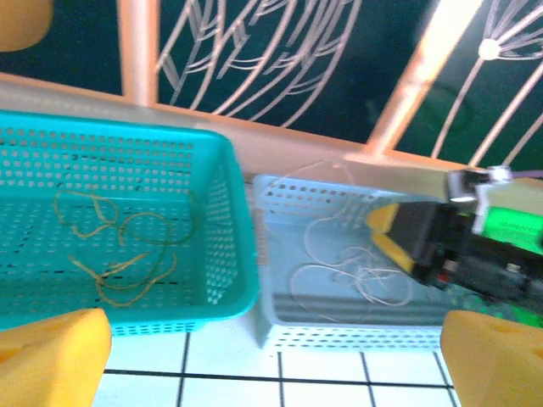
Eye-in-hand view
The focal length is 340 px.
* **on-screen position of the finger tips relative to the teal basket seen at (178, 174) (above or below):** below
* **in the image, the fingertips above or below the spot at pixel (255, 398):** above
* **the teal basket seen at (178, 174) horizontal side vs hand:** left
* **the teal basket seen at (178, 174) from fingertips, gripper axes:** left: 12.8 cm / down: 9.3 cm / forward: 35.9 cm
